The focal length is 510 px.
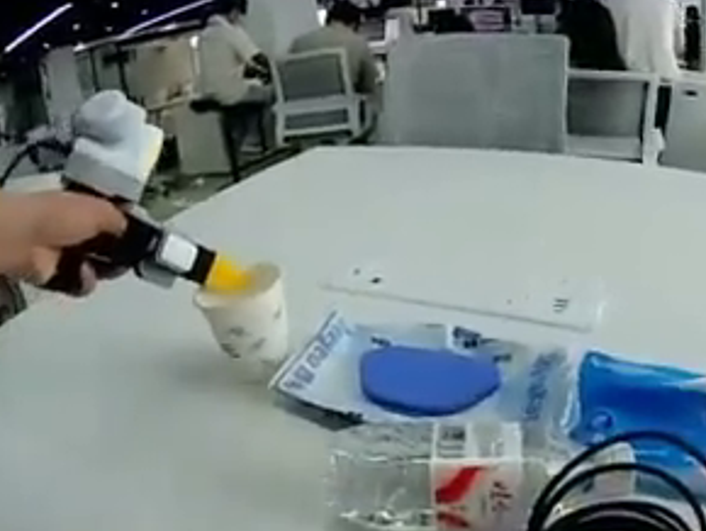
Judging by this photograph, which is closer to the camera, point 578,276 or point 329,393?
point 329,393

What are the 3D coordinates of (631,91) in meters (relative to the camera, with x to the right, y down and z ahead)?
(0.987, -0.669, 1.614)

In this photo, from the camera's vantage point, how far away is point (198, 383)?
17.86 inches

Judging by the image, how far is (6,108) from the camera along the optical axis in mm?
4753

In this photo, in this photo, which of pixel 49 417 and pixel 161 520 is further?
pixel 49 417

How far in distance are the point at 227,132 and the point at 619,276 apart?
3.800 metres

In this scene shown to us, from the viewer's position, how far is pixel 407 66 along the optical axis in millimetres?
1238

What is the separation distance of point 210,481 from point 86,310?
41.0cm

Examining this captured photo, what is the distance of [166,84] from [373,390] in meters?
5.606

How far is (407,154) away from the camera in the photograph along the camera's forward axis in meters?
1.093

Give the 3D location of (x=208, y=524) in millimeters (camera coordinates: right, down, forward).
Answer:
(-102, 170, 306)

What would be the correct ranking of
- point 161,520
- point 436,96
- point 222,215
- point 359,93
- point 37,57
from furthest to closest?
1. point 37,57
2. point 359,93
3. point 436,96
4. point 222,215
5. point 161,520

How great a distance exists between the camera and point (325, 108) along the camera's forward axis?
9.647 ft

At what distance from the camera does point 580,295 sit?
49.1 cm

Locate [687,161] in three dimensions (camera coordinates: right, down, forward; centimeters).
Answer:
(198.1, -69.1, 260.4)

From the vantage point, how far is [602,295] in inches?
19.10

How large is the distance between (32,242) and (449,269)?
0.433 meters

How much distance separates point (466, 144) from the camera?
1.189 m

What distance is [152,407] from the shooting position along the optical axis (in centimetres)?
43.0

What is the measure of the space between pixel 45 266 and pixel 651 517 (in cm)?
42.7

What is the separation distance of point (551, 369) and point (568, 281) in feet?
0.653

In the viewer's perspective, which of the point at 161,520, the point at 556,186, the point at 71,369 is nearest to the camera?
the point at 161,520

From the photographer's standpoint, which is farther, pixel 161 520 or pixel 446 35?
pixel 446 35
